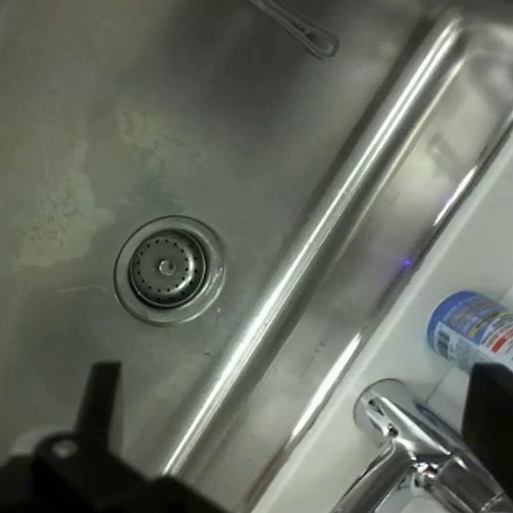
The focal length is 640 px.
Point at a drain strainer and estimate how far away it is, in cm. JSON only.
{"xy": [169, 272], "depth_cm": 66.2}
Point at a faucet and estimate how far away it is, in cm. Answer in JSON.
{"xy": [424, 465], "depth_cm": 51.0}
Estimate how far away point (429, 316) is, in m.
0.585
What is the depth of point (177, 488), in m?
0.097
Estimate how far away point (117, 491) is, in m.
0.098
